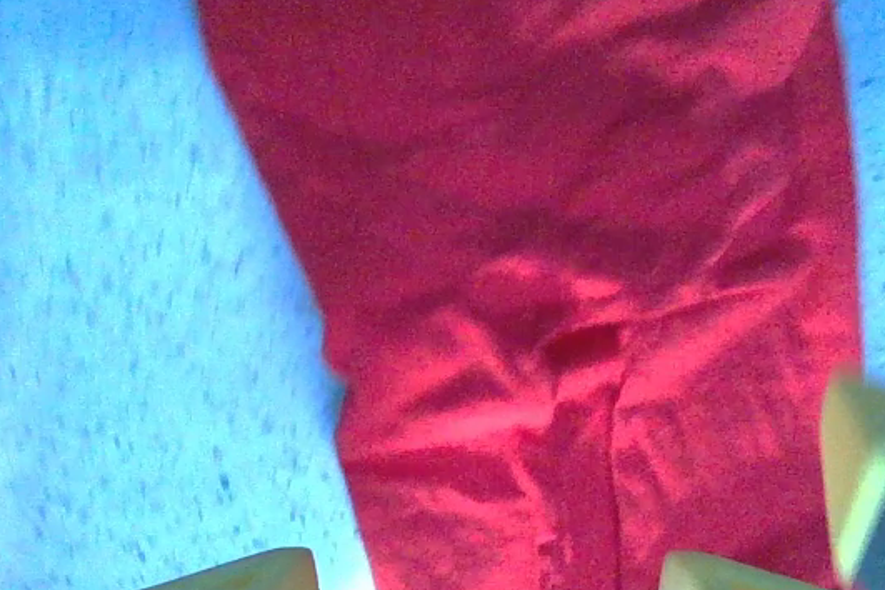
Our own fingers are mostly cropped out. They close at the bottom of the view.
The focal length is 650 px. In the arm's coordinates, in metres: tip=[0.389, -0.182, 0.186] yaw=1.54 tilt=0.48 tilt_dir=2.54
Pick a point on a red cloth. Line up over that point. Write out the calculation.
Red cloth: pixel (557, 172)
Going straight down, the gripper lands at: (377, 411)
Offset right in the image ≈ 0.074 m
Offset up in the image ≈ 0.092 m
Image right, in the arm's axes = (cos(yaw), sin(yaw)) = (cos(1.54), sin(1.54)) = (0.031, 1.000)
Image up, in the arm's axes = (-sin(yaw), cos(yaw)) = (-1.000, 0.031)
Move = offset right × image right + offset up × image up = 0.074 × (0.031, 1.000) + 0.092 × (-1.000, 0.031) = (-0.090, 0.077) m
New position = tip + move = (0.389, -0.182) + (-0.090, 0.077) = (0.299, -0.105) m
Distance to move = √((-0.090)² + 0.077²) = 0.118 m
Lined up already (within 0.02 m)? 0.118 ≥ 0.02, so no
